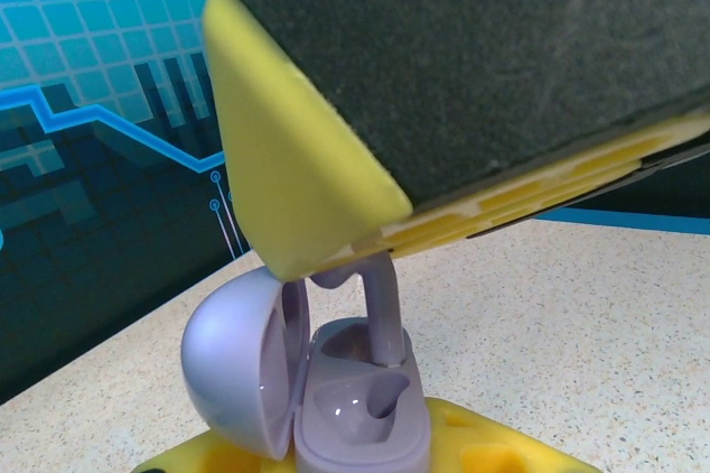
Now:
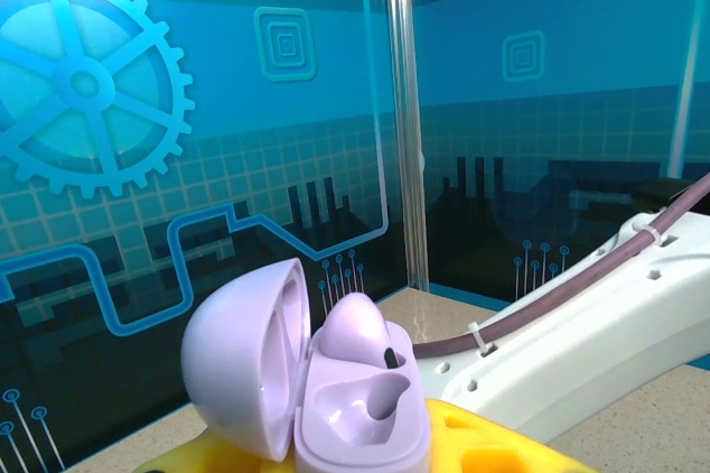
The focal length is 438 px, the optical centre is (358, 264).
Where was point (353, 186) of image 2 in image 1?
hidden
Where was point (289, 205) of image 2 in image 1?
[141, 92]
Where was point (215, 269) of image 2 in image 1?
[32, 190]
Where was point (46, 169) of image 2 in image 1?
out of view
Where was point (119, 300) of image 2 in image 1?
out of view
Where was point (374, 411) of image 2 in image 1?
moved
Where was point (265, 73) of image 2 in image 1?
out of view
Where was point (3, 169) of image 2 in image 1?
out of view
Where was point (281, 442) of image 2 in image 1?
on the gripper
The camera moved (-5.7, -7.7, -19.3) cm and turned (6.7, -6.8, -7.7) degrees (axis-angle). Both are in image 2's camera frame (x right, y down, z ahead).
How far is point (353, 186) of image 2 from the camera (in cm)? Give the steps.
In image 1: hidden, so can't triangulate
Depth: about 90.8 cm
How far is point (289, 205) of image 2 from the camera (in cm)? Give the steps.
In image 1: (141, 92)
Lens distortion: small
Without the rotation = (141, 92) rotated by (-6.7, 6.8, 7.7) degrees = (229, 133)
Shift in y = 133 - 205 = -72 px
Pixels from centre = 133 - 264 = -131 px
Depth = (focal length * move down - pixels from centre * move ahead) / shift = (438 * (-7.7) - (-131) * (-19.3)) / (-72) = (-3372.6 - 2528.3) / (-72) = -5900.9 / (-72) = 82.0 cm
